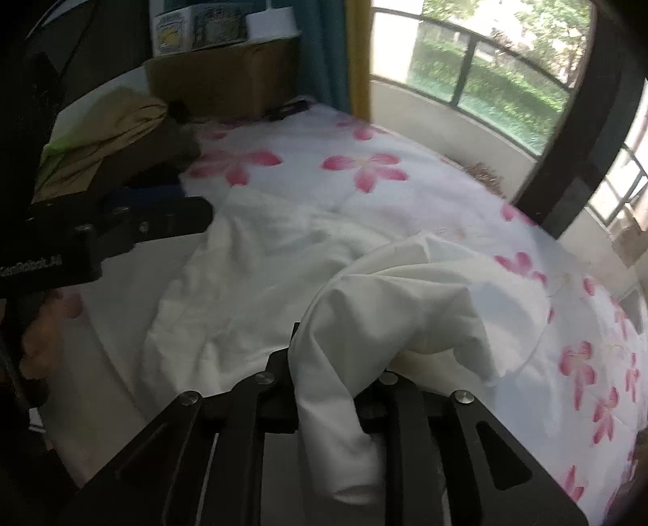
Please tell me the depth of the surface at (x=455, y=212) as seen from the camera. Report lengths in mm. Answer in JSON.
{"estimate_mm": 262}
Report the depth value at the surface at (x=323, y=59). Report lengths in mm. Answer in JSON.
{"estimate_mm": 288}
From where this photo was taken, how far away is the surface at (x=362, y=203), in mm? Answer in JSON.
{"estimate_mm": 248}
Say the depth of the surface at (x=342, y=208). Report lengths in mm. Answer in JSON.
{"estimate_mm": 241}
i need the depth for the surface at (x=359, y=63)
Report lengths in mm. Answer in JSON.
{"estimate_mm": 266}
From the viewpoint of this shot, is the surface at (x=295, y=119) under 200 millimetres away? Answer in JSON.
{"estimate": false}
